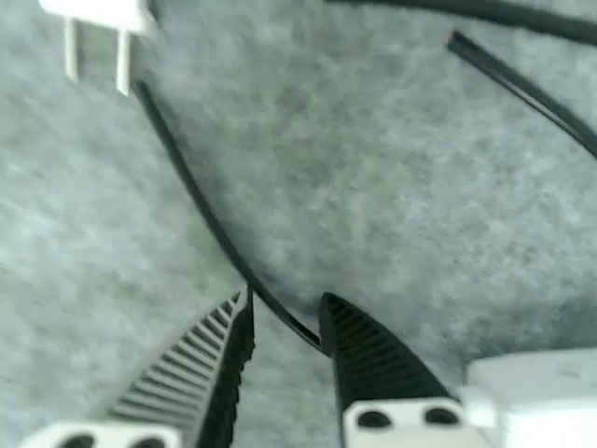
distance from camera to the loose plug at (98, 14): 9.0 cm
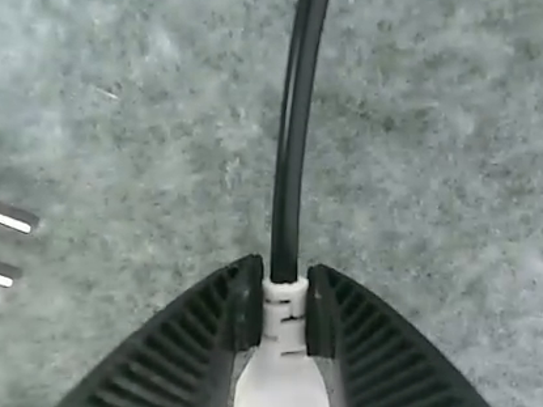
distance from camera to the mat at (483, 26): 12.8 cm
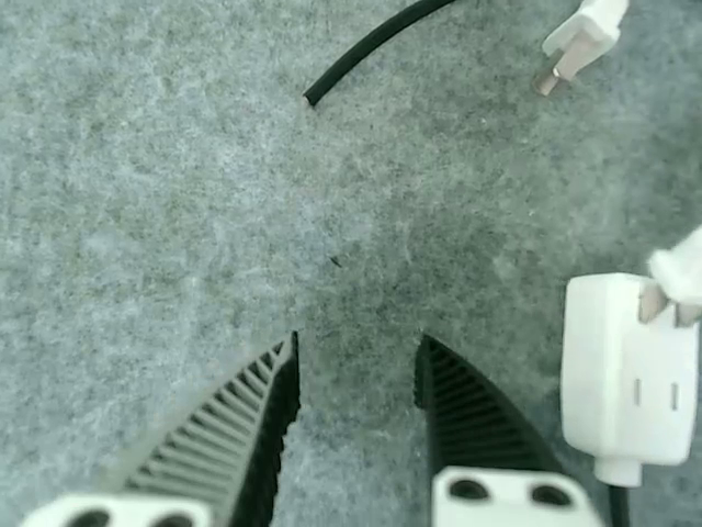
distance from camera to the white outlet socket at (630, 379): 11.9 cm
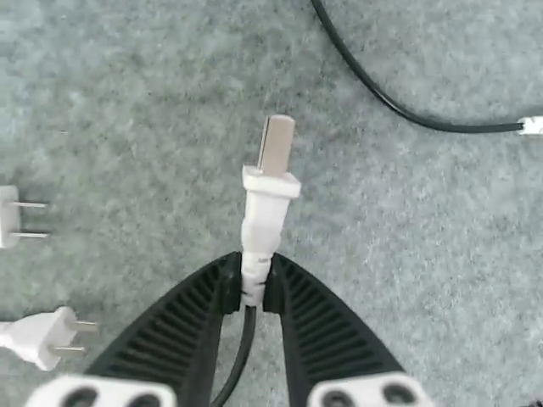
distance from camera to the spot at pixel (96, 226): 16.8 cm
